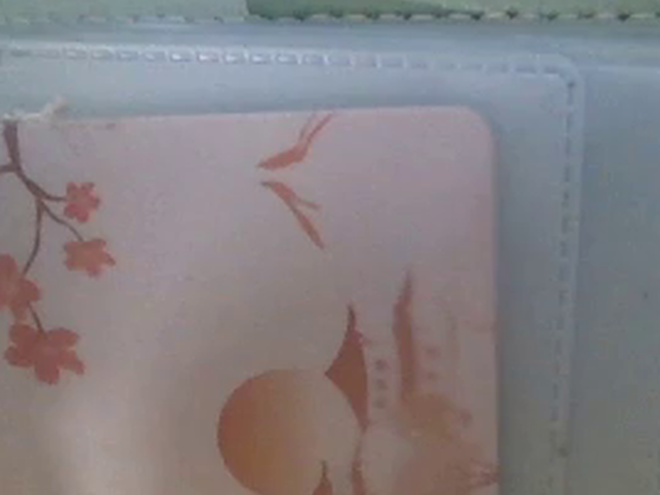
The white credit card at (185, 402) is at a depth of 8.6cm.
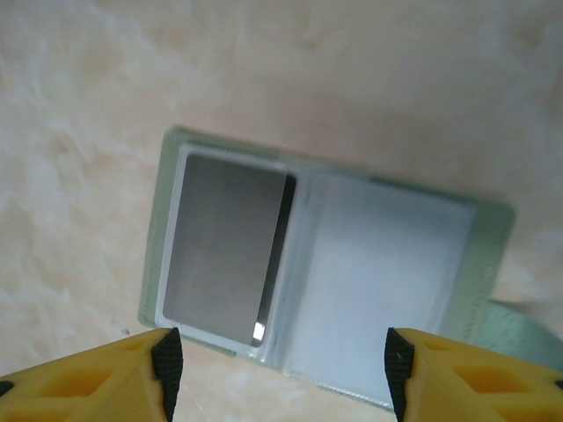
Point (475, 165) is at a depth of 14.1cm.
